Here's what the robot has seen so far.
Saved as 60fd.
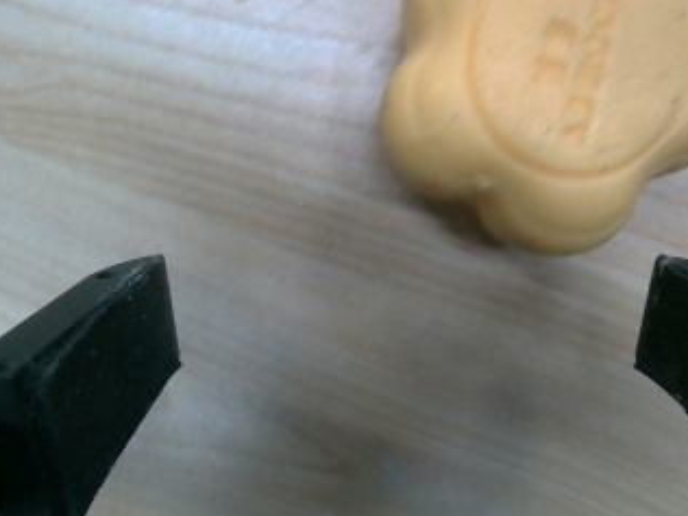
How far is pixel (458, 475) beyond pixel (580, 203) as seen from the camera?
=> 1.7in
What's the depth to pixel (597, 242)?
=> 3.3in
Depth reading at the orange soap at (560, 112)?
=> 3.0in
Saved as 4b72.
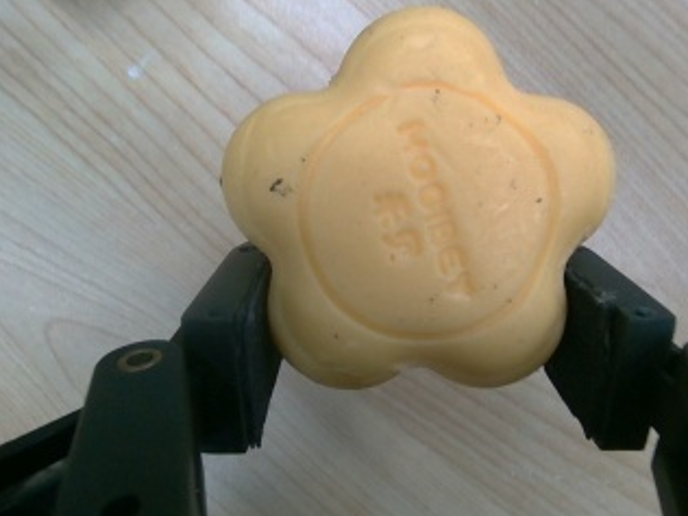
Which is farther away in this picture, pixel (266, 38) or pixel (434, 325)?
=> pixel (266, 38)
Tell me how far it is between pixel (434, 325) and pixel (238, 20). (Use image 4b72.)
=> 4.6in
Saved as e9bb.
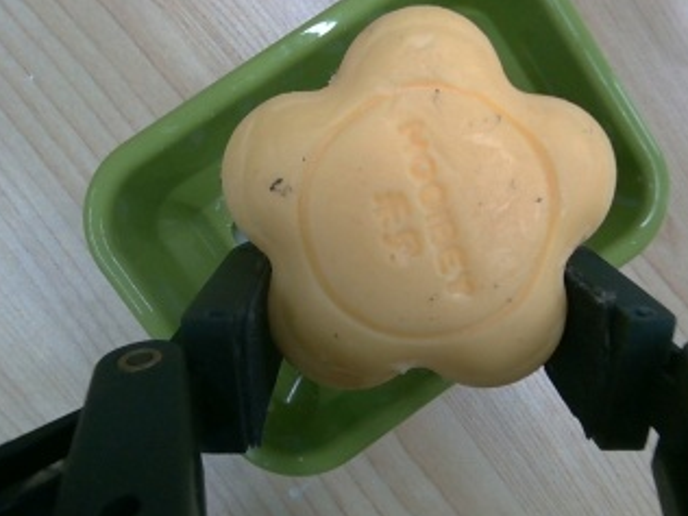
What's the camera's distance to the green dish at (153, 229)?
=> 4.8in
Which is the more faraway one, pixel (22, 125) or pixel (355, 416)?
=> pixel (22, 125)
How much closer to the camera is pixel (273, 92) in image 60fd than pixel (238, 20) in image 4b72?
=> 1.1in
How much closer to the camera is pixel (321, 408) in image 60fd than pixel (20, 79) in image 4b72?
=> 0.8in
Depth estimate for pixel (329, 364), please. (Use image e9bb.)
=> 2.6in
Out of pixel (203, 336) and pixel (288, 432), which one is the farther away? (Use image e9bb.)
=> pixel (288, 432)
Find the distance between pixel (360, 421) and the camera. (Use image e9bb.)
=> 4.2in
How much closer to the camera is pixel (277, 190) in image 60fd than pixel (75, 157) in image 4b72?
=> 1.2in
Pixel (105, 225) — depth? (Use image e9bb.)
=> 4.3in
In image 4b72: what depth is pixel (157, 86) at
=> 5.5in
